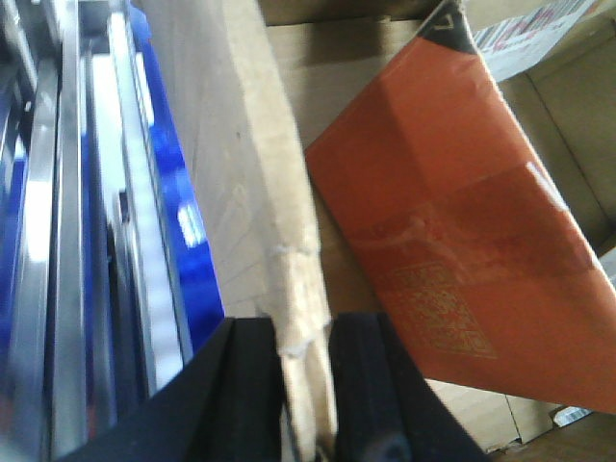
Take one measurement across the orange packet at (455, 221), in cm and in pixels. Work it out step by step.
Physical size ≈ 15.1 cm
Endpoints: (376, 77), (556, 402)
Size in pixels = √((556 − 376)² + (402 − 77)²) = 372 px
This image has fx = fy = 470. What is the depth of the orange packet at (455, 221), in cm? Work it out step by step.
Distance from the camera = focal length × physical size ÷ size in pixels = 470 × 15.1 ÷ 372 = 19.1 cm
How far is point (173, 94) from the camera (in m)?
0.185
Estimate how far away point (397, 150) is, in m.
0.203
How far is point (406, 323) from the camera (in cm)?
26.5
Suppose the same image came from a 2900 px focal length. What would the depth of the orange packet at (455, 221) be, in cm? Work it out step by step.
Distance from the camera = focal length × physical size ÷ size in pixels = 2900 × 15.1 ÷ 372 = 117.7 cm
